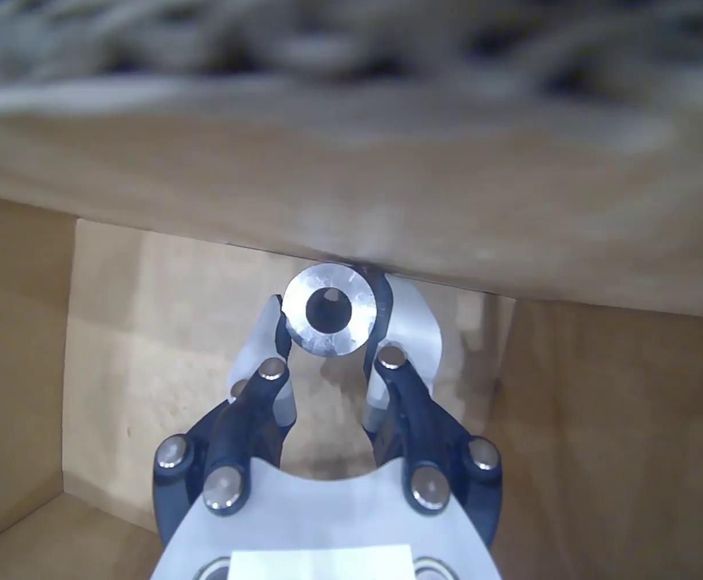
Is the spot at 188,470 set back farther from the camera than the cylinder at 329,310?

No.

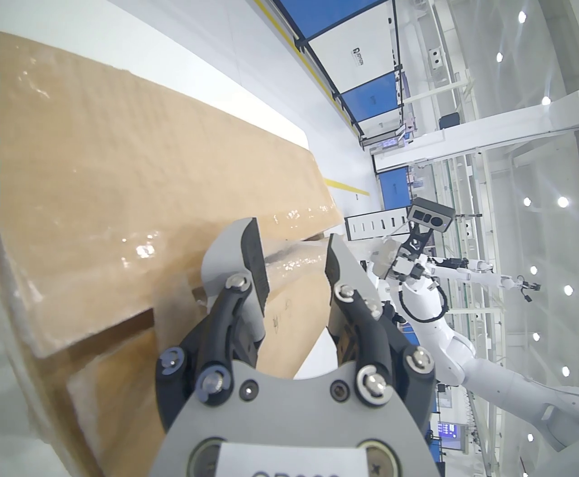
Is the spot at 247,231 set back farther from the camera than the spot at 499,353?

No.

